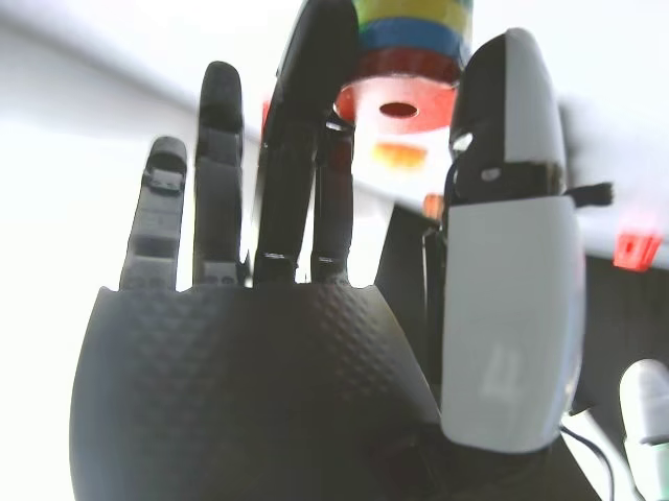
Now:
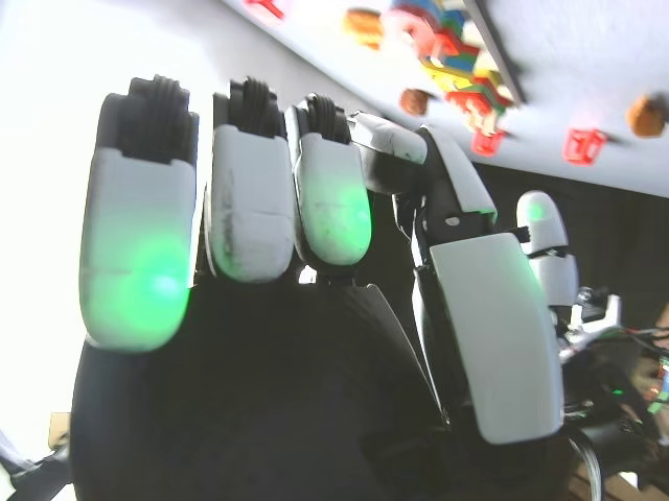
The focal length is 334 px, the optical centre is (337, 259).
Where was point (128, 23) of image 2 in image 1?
[105, 152]
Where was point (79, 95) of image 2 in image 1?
[46, 245]
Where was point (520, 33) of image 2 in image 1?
[599, 171]
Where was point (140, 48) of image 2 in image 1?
[121, 177]
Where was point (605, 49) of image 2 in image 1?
out of view
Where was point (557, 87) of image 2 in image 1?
[625, 207]
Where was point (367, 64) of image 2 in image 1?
[387, 170]
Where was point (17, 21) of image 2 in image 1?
out of view
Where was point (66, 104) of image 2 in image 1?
[29, 259]
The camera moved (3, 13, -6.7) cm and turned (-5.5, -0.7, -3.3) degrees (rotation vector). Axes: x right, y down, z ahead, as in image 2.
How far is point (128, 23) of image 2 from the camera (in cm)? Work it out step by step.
Same point in image 1: (105, 152)
Lens distortion: too large to triangulate
Estimated depth ≈ 37.4 cm
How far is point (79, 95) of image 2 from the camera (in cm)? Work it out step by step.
Same point in image 1: (46, 245)
Lens distortion: too large to triangulate
Estimated depth ≈ 36.3 cm
